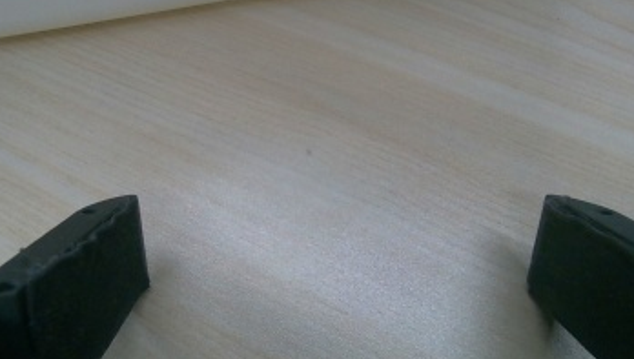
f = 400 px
Input: How far does the spot at <623, 139> lie from the point of view of this shot, in cm?
Output: 12.2
Input: How far does the spot at <631, 121> lie from the point of view of this shot, in cm?
Output: 12.5
Input: How far does the spot at <124, 19> lie from the point of view of this shot, in cm?
Output: 14.1
Input: How far does the spot at <188, 252> lie from the point of view of this shot, in cm?
Output: 10.5
Input: How far does the spot at <505, 46> lie from the point of view of this shot, in cm?
Output: 13.6
